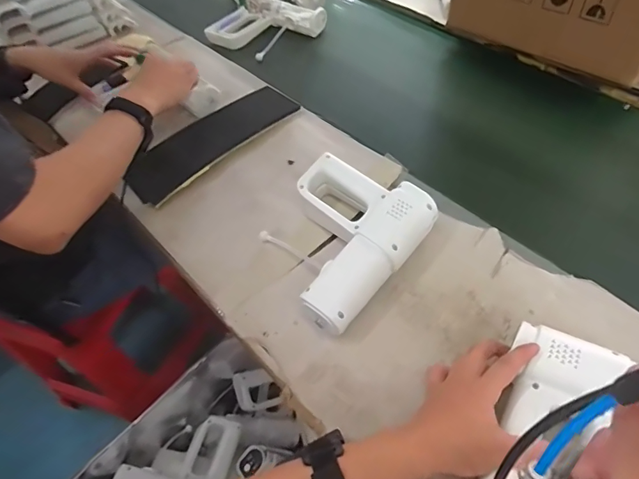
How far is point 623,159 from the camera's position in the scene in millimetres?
746

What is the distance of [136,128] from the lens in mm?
606

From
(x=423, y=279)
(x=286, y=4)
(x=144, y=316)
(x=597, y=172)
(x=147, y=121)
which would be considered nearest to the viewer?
(x=423, y=279)

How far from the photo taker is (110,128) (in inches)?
23.08

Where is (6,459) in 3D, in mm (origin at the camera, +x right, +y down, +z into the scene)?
(-887, 626, 1267)

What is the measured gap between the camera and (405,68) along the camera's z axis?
0.920 metres

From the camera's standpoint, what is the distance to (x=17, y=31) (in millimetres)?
978

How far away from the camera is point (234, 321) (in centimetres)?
53.9

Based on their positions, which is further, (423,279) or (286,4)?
(286,4)

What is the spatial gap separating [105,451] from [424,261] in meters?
0.670

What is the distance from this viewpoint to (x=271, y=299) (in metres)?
0.555

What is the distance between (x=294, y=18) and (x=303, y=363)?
2.582 feet

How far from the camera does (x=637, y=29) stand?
2.033 feet

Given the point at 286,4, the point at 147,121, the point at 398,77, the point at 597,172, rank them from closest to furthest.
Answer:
the point at 147,121
the point at 597,172
the point at 398,77
the point at 286,4

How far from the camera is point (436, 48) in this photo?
91.2cm

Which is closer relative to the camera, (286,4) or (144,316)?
(286,4)

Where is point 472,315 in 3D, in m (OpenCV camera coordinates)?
(0.185, 0.092, 0.507)

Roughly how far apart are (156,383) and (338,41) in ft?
3.217

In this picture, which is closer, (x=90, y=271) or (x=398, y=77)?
(x=90, y=271)

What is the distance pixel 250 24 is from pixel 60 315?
726mm

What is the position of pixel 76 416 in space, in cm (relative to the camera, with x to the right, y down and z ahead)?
(-72.8, 53.5, 133.3)

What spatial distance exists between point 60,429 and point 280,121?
1190 mm

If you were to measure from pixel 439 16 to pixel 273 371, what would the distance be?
0.858m
